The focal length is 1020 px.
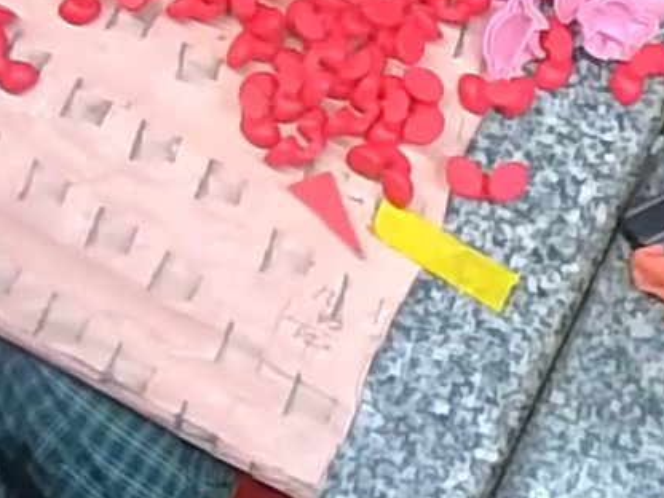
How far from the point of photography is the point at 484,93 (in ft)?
1.35

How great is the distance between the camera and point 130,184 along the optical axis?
418 millimetres

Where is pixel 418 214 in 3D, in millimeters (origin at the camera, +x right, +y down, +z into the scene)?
(35, -14, 414)

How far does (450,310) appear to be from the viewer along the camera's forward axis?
40.9 centimetres

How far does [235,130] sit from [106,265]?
0.249ft

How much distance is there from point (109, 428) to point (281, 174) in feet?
0.50

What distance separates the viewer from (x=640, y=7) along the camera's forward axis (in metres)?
0.42

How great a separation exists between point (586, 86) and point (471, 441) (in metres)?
0.15

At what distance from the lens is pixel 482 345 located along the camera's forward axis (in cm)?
40.7

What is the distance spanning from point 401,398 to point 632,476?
0.09 metres

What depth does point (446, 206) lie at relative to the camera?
0.42 meters

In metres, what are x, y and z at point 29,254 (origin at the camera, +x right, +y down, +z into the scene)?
(-0.123, 0.002, 0.417)

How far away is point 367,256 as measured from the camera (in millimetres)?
410

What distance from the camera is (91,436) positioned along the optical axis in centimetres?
47.4

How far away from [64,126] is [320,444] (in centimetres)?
16.7

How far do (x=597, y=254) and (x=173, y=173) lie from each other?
17.7cm

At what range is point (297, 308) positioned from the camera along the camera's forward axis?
407 millimetres

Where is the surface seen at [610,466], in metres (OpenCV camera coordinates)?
(0.108, 0.084, 0.404)
